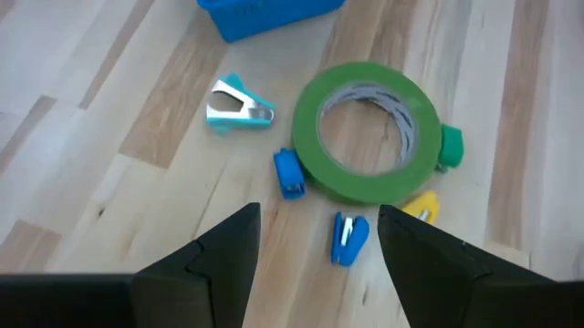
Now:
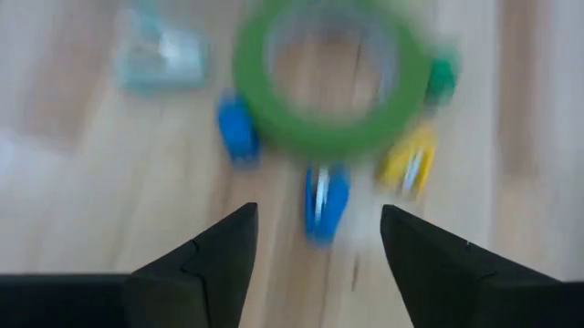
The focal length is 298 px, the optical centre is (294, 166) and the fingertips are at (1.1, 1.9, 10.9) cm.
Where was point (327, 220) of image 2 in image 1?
[350, 251]
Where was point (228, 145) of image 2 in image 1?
[280, 179]
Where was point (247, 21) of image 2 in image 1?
[308, 85]
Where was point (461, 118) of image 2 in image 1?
[461, 190]
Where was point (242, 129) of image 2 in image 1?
[291, 167]
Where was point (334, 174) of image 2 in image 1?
[358, 217]
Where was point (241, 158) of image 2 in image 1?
[289, 194]
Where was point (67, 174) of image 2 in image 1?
[156, 189]
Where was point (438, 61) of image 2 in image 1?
[447, 142]
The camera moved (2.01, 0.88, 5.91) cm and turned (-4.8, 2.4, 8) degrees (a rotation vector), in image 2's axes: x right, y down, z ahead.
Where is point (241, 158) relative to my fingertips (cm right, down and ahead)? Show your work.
In image 1: (289, 194)
Lens distortion: small
With the camera's turn undone = (289, 194) rotated by (4.8, -2.4, -8) degrees = (279, 170)
Disparity in x = 279 - 241 = 38 px
Pixels from centre = 279 - 294 = -15 px
Depth = (focal length × move right - pixels from centre × move ahead) / disparity = (298 × 2.01 - (-15) × 5.91) / 38 = (598.98 - (-88.65)) / 38 = 687.63 / 38 = 18.1 cm
Right of the camera = (x - centre x) × depth / focal length = (241 - 294) × 18.1 / 298 = -3.2 cm
Down from the camera = (y - centre y) × depth / focal length = (158 - 166) × 18.1 / 298 = -0.5 cm
Offset = (right, down, depth) - fingertips = (-3.2, -0.5, 18.1) - (1.1, 1.9, 10.9) = (-4.3, -2.4, 7.2) cm
Would closing now pinch that exact spot? no
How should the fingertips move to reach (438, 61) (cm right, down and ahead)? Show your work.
In image 1: (447, 142)
Lens distortion: small
With the camera's turn undone = (447, 142) rotated by (4.8, -2.4, -8) degrees = (427, 97)
Disparity in y = 97 - 61 = 36 px
Pixels from centre = 97 - 166 = -69 px
Depth = (focal length × move down - pixels from centre × move ahead) / disparity = (298 × 0.88 - (-69) × 5.91) / 36 = (262.24 - (-407.79)) / 36 = 670.03 / 36 = 18.6 cm
Right of the camera = (x - centre x) × depth / focal length = (438 - 294) × 18.6 / 298 = 9.0 cm
Down from the camera = (y - centre y) × depth / focal length = (61 - 166) × 18.6 / 298 = -6.6 cm
Offset = (right, down, depth) - fingertips = (9.0, -6.6, 18.6) - (1.1, 1.9, 10.9) = (7.9, -8.5, 7.7) cm
Would closing now pinch that exact spot? no
